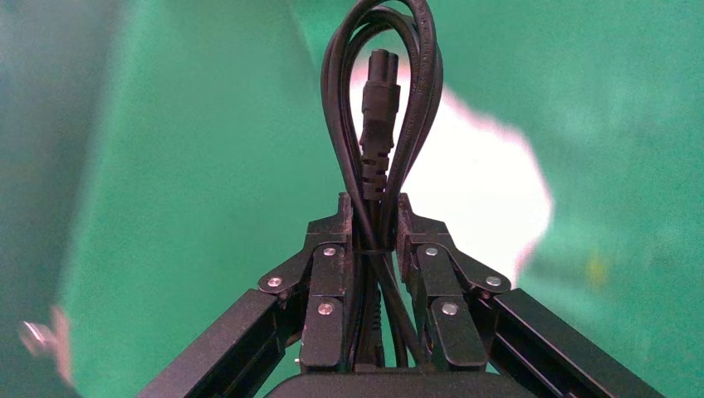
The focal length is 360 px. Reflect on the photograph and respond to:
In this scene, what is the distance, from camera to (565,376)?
84 millimetres

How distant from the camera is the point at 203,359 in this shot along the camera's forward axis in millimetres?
81

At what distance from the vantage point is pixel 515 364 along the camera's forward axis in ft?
0.326

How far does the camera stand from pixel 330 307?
0.311ft

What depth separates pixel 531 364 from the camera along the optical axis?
9.4cm

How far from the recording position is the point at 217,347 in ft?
0.276

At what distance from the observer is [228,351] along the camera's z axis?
0.084 metres

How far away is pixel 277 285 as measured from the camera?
0.348 feet

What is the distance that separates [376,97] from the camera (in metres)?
0.142
